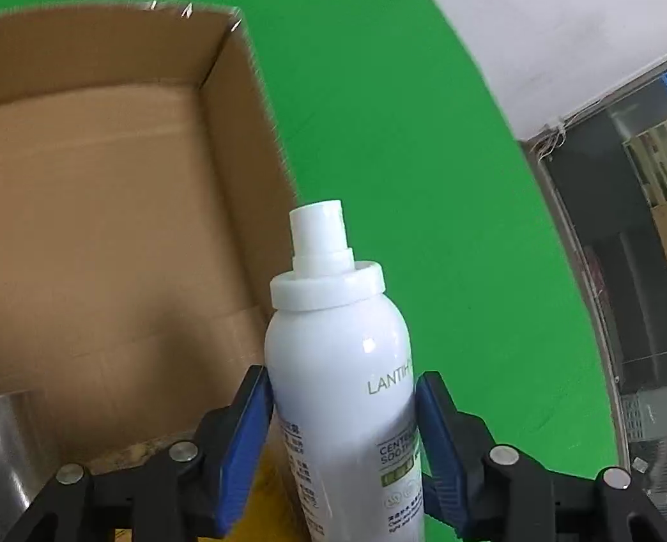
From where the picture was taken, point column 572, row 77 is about 136.0 centimetres away.
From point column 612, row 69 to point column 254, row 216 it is 196.5 centimetres.
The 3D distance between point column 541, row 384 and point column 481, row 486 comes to 36.4 centimetres.
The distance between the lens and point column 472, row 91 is 47.7 centimetres.
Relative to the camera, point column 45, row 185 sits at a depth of 17.7 centimetres.
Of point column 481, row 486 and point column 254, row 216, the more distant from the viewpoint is point column 254, row 216.
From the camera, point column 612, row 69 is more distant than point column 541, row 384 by 95.1 centimetres.
